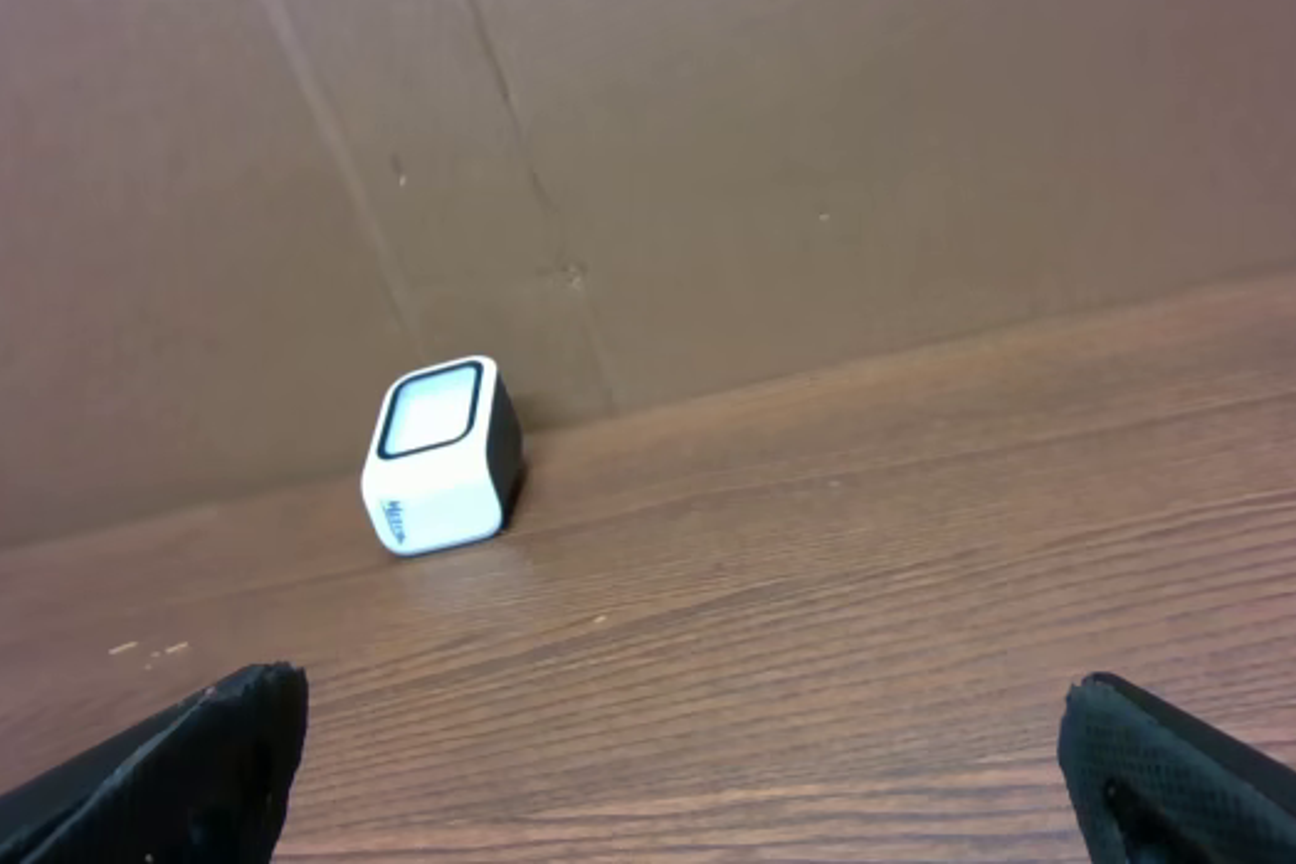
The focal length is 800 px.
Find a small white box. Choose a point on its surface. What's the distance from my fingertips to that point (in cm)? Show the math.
Where the fingertips would meet: at (682, 710), depth ≈ 9.5 cm
Small white box: at (438, 457), depth ≈ 52.6 cm
Forward = object depth − fingertip depth = 52.6 − 9.5 = 43.1 cm
Right of the fingertips ≈ -16.1 cm
Down from the fingertips ≈ -0.8 cm
Total distance = √(forward² + right² + down²) = √(43.1² + (-16.1)² + (-0.8)²) = 46.0 cm
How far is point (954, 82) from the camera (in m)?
0.536
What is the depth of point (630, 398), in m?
0.665
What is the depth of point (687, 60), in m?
0.547
